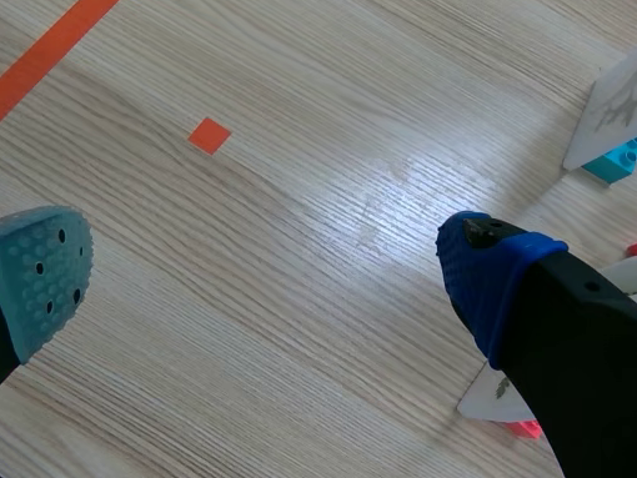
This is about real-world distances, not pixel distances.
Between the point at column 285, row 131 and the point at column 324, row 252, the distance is 83 mm.
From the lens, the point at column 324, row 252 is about 295 mm away.
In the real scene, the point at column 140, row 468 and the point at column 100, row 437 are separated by 26 mm, point to point.
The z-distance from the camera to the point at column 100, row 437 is 248 mm.
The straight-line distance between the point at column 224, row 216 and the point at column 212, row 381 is 93 mm.
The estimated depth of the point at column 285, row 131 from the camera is 312 mm.
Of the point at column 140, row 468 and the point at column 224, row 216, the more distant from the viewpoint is the point at column 224, row 216.
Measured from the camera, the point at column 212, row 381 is 265 mm away.
